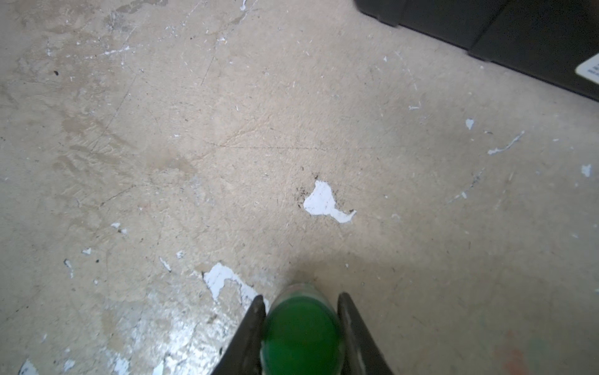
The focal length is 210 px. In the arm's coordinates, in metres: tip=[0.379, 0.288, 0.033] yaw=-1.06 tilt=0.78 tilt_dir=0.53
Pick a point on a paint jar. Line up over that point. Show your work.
Paint jar: at (301, 331)
Where the gripper would land: (299, 307)
Gap right in the image: about 0.001 m
Gap up in the image: about -0.004 m
Image right, in the arm's axes = (cos(yaw), sin(yaw)) = (cos(-1.06), sin(-1.06)) = (0.489, -0.872)
Image up, in the arm's axes = (-sin(yaw), cos(yaw)) = (0.872, 0.489)
Move = gap right * image right + gap up * image up = 0.001 * (0.489, -0.872) + (-0.004) * (0.872, 0.489) = (-0.003, -0.003) m
Goal = tip + move = (0.379, 0.288) + (-0.003, -0.003) = (0.376, 0.285) m
Distance to move = sqrt((-0.003)^2 + (-0.003)^2) = 0.004 m
Lined up to begin with (within 0.02 m)? 0.004 < 0.02, so yes
